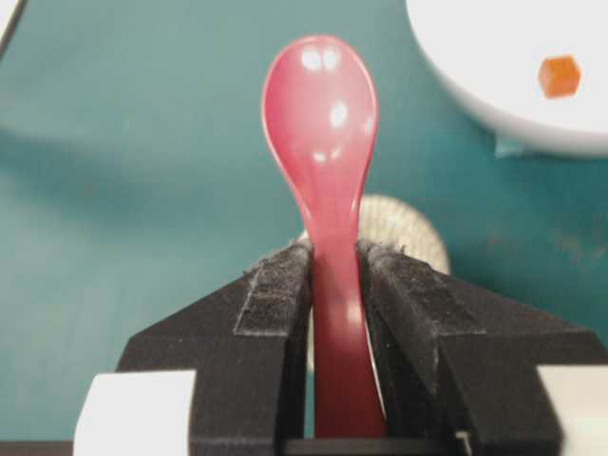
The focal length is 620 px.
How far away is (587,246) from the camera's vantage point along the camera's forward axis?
0.258m

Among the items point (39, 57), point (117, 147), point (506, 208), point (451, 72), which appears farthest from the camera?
point (39, 57)

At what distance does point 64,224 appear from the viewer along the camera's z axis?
0.996ft

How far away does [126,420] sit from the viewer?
73 mm

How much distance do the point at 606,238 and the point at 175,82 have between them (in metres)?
0.233

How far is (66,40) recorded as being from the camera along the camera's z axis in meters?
0.379

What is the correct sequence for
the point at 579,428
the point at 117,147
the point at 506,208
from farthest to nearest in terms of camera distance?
the point at 117,147, the point at 506,208, the point at 579,428

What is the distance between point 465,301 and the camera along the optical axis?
103 millimetres

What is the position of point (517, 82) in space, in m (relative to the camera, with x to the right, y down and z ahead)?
(0.102, -0.073, 0.290)

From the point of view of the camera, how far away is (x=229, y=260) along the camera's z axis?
279mm

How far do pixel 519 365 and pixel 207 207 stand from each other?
0.229 meters

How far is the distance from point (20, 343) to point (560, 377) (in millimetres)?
251

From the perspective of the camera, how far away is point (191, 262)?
0.281 m

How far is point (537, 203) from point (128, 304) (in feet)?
0.610

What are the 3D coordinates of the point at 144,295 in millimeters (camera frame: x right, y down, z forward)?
(-69, 26, 275)

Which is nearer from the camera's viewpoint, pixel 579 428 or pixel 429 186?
pixel 579 428

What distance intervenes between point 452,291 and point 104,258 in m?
0.217

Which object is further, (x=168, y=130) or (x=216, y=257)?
(x=168, y=130)

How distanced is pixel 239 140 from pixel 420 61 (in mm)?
105

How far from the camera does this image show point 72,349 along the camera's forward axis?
0.267 m

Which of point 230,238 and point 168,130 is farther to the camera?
point 168,130

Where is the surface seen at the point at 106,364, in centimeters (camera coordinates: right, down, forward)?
(-8.2, 5.4, 26.1)

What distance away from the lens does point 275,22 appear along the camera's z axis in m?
0.360
